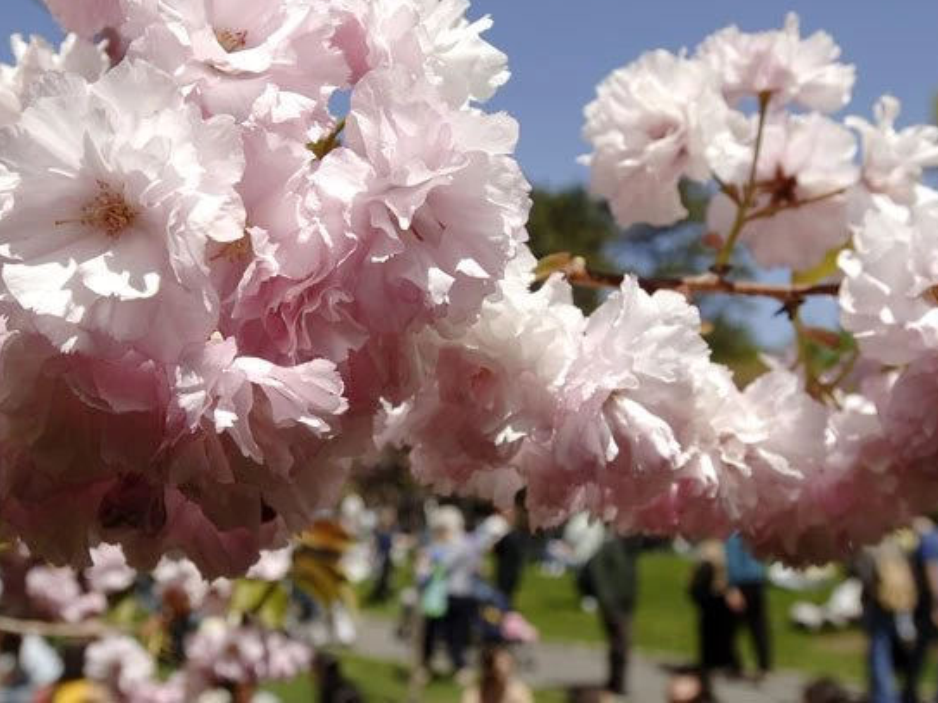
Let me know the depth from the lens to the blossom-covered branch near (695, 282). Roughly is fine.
42 cm
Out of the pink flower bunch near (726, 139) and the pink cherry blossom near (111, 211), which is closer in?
The pink cherry blossom
